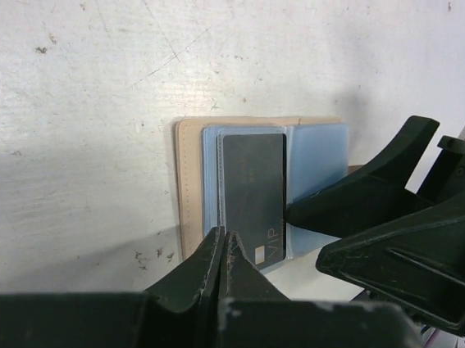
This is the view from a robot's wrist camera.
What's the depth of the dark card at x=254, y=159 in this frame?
About 7.5in.

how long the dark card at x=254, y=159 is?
About 3.1in.

